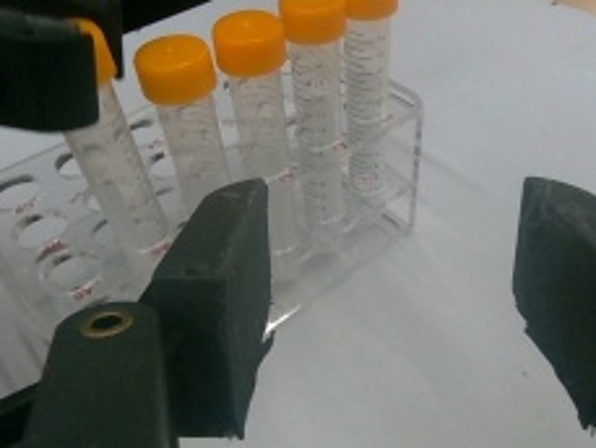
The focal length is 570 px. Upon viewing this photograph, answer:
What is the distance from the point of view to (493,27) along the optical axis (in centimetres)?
39.9

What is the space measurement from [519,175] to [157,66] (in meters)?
0.203

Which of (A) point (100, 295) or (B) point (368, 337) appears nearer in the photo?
(A) point (100, 295)

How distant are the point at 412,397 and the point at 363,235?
8.0 centimetres

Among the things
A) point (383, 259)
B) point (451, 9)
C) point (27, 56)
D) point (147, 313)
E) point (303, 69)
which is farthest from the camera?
point (451, 9)

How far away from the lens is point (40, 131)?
131 mm

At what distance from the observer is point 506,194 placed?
0.277 meters

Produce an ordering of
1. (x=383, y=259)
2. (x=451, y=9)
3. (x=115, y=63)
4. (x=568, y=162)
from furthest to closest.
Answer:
(x=451, y=9), (x=568, y=162), (x=383, y=259), (x=115, y=63)

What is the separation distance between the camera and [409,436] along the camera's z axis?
0.197 meters

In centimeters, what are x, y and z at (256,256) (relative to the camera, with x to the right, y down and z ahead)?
(-0.6, 0.5, 8.9)

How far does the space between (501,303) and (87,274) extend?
160 mm

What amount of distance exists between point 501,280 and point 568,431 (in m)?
0.070

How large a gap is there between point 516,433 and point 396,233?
105mm

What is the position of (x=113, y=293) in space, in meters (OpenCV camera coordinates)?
(-0.054, 0.020, 0.172)

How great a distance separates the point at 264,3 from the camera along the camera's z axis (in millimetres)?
454

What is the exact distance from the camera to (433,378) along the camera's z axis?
0.211m

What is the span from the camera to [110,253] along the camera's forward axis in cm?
18.1

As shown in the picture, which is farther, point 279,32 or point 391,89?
point 391,89

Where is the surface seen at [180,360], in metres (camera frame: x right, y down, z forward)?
(-0.015, 0.018, 0.075)

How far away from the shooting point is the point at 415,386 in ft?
0.689

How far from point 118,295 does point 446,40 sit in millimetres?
308

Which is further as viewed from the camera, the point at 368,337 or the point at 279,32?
the point at 368,337

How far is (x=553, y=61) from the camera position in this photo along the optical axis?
0.361m
